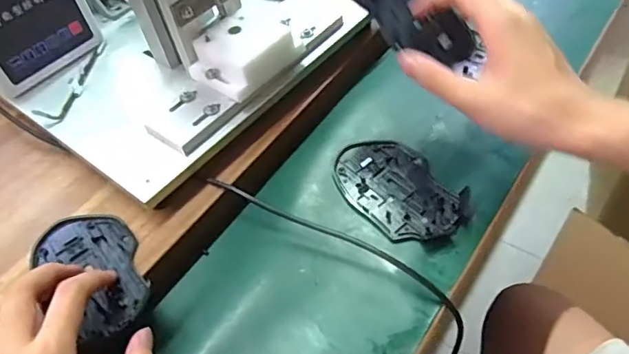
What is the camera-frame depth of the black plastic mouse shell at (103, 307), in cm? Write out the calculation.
Edge pixels: (60, 219), (129, 324)
Physical size across the line of sight ≈ 9.1 cm
Size in pixels = √((129 - 60)² + (324 - 219)²) = 126 px
Focal length ≈ 520 px
Depth = focal length × physical size / size in pixels = 520 × 9.1 / 126 = 37.6 cm
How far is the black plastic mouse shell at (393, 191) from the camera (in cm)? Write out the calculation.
Edge pixels: (341, 149), (455, 231)
Physical size across the line of sight ≈ 11.4 cm
Size in pixels = √((455 - 341)² + (231 - 149)²) = 140 px
Depth = focal length × physical size / size in pixels = 520 × 11.4 / 140 = 42.3 cm
